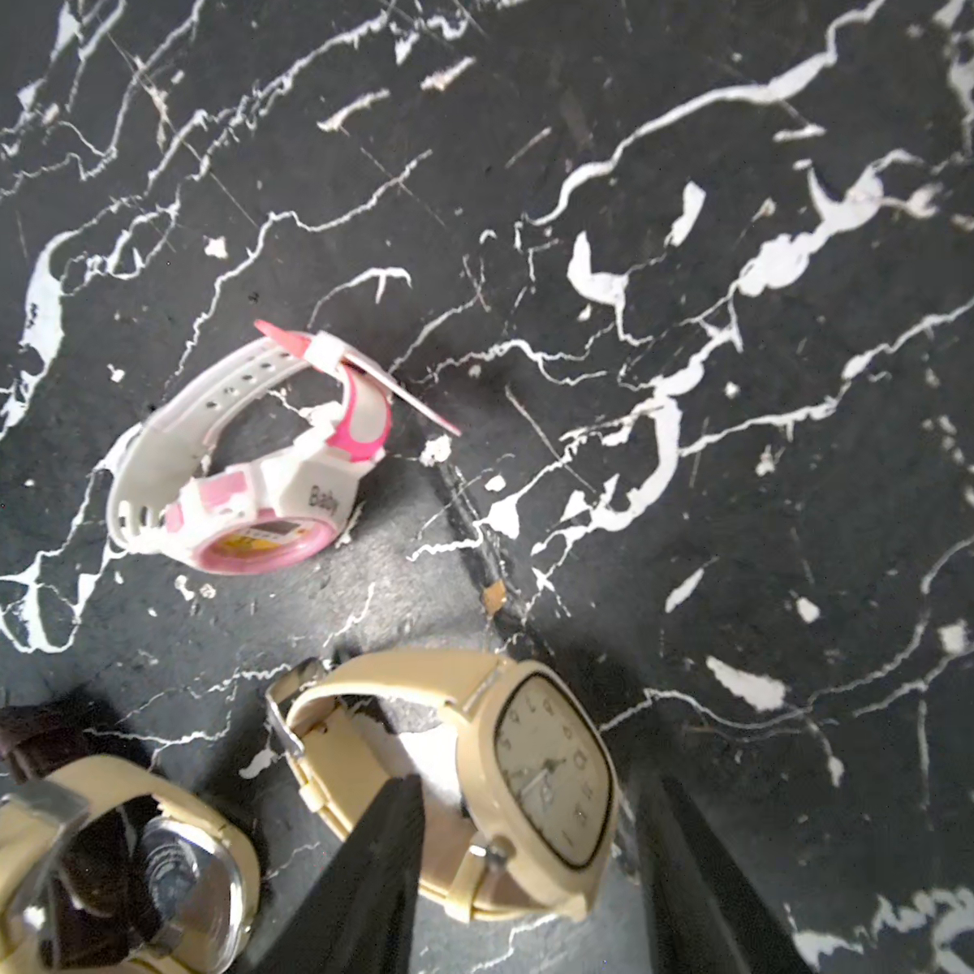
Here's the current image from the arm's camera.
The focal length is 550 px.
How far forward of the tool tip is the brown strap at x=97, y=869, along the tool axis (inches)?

0.6 inches

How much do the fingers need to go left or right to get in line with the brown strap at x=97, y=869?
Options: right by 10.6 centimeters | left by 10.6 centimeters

left by 10.6 centimeters

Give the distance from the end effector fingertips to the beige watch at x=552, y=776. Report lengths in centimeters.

0.5 centimeters

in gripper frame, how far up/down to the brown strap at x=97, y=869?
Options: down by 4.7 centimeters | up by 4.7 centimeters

down by 4.7 centimeters

